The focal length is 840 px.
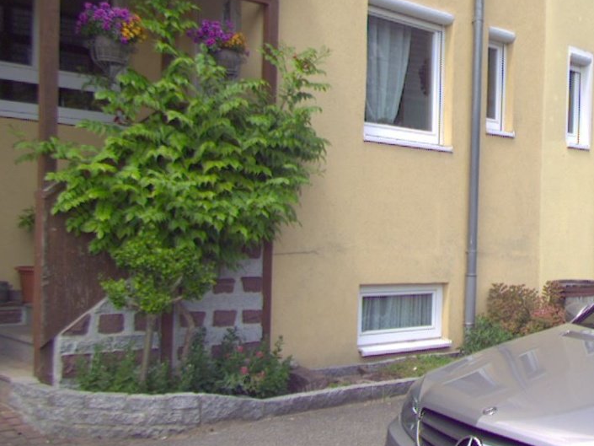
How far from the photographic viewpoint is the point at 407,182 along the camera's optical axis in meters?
8.20

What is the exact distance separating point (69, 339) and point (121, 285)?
0.61 metres

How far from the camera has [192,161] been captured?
6344 millimetres

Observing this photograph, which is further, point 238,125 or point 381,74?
point 381,74

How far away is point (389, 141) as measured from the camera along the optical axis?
803 centimetres

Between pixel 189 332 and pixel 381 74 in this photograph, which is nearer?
pixel 189 332

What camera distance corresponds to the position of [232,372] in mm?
6231

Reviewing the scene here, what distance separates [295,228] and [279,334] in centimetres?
88

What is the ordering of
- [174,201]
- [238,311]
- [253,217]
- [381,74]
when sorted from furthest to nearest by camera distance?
[381,74] → [238,311] → [253,217] → [174,201]

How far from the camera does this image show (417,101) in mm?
9351

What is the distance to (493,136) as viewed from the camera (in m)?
8.96

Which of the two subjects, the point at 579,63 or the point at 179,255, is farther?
the point at 579,63

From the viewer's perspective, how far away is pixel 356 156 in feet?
25.6

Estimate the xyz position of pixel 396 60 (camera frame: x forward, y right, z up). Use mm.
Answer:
(8502, 1016, 1590)

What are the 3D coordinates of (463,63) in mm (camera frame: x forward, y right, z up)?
(8591, 1735, 1602)

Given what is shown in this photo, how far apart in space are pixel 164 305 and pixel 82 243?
0.72m

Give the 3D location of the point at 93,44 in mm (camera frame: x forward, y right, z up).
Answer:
(6265, -1375, 1197)

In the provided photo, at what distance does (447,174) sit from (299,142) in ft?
9.05

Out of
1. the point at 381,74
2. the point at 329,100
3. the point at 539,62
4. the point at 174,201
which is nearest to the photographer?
the point at 174,201

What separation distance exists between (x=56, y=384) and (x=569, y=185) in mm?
6451

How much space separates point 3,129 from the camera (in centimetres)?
744

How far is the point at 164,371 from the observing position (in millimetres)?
5912

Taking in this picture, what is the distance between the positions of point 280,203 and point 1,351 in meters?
2.40
